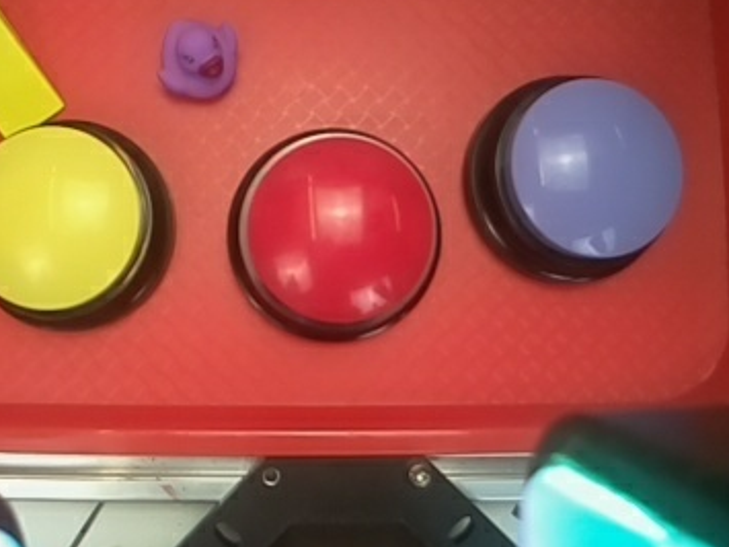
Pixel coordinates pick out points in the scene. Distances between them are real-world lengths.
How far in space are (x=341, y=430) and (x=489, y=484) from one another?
2.69 inches

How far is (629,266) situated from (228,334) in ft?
0.570

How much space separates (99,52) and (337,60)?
102mm

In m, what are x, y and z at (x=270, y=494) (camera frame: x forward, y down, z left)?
(0.257, 0.085, 0.036)

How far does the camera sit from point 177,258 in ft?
0.904

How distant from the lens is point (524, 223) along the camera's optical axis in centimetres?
26.9

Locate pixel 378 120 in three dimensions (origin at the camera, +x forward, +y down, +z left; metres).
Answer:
(0.292, -0.065, -0.006)

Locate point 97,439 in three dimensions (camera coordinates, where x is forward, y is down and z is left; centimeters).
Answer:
(25.5, 6.5, 10.4)

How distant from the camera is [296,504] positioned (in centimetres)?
25.7

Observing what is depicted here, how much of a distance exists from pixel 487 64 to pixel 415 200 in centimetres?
8.0

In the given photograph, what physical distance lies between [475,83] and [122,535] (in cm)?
24.6

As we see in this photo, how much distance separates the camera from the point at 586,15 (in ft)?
1.018

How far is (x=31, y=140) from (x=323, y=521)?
181 millimetres

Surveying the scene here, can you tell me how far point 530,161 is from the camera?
265 mm

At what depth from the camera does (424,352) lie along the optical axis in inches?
11.28

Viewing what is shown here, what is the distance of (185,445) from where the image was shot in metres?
0.258

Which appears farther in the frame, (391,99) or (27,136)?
(391,99)

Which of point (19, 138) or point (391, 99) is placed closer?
point (19, 138)

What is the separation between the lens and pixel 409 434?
10.62 inches

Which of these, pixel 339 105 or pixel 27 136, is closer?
pixel 27 136

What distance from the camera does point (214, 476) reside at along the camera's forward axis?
26.8 cm
